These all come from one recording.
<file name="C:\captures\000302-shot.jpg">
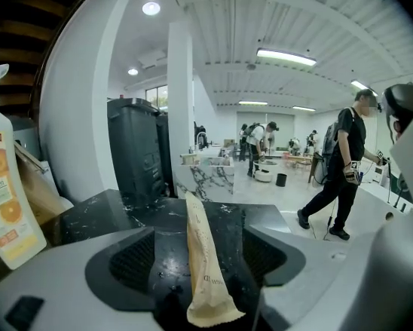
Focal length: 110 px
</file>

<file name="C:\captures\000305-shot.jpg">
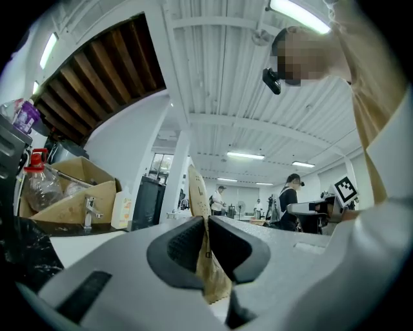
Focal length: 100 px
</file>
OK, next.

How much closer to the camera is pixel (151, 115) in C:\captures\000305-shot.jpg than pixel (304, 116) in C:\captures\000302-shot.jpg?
9.9 ft
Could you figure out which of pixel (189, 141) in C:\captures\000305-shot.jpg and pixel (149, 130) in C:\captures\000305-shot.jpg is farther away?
pixel (189, 141) in C:\captures\000305-shot.jpg
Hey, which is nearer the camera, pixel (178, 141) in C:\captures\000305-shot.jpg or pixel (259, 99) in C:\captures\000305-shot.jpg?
pixel (259, 99) in C:\captures\000305-shot.jpg
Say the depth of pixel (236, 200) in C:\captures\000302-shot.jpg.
6.6 ft
